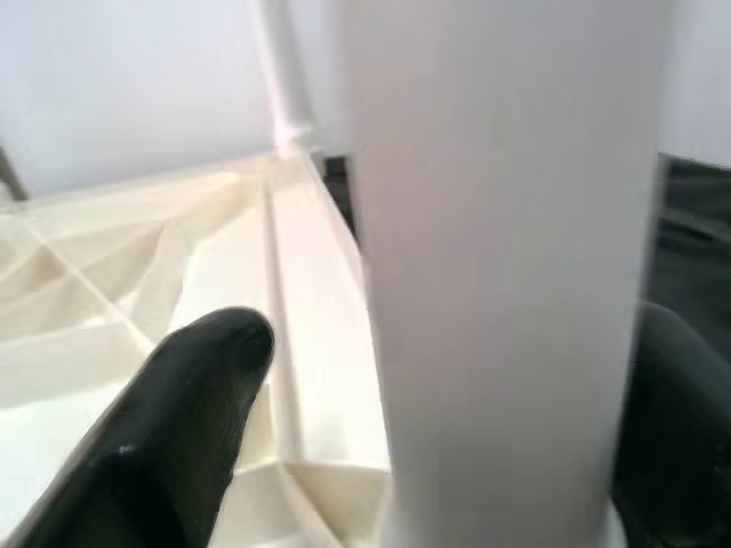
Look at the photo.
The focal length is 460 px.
What's the depth of the spot at pixel x=648, y=432 in this frame? 6.1 cm.
How do the spot at pixel x=215, y=42 and the spot at pixel x=643, y=373 compare, which is closer to the camera? The spot at pixel x=643, y=373.
Guess how far the spot at pixel x=39, y=195 is from the lens. 47.5 cm.
Quick one: depth of the spot at pixel x=200, y=344? 7.6 cm.
camera to the spot at pixel x=612, y=399 distance pls 6.2 cm.
The spot at pixel x=517, y=437 is how far from the camera? 6.0 cm.
